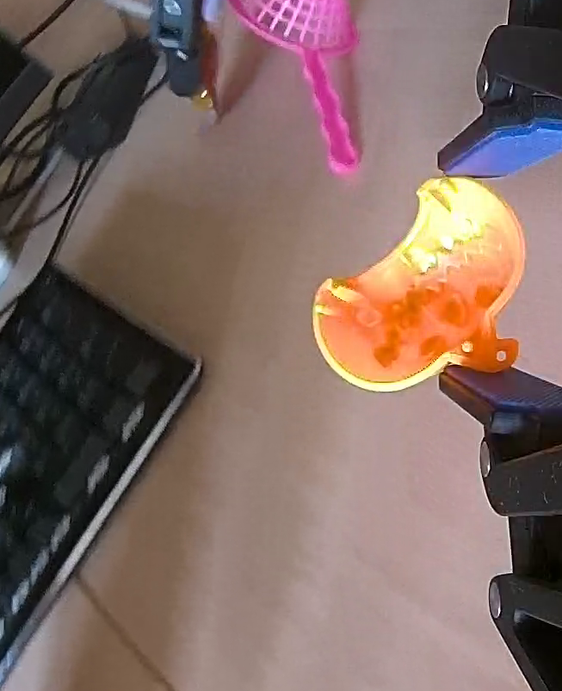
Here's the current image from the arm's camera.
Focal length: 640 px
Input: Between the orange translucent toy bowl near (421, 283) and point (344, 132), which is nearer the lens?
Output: orange translucent toy bowl near (421, 283)
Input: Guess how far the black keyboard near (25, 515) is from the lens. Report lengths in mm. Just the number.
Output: 265
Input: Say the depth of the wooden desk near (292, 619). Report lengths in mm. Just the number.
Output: 208
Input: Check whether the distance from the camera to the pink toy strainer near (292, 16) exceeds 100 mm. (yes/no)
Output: Yes
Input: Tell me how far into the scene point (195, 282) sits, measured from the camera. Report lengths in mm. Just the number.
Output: 322
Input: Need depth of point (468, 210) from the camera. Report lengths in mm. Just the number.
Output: 140
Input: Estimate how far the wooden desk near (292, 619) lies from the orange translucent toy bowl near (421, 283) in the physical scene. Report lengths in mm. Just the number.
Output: 127
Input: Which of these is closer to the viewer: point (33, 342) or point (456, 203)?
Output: point (456, 203)
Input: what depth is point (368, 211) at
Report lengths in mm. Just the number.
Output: 278
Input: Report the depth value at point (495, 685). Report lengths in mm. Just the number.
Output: 163
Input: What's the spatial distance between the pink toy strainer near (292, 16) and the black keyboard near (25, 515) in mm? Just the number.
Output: 273
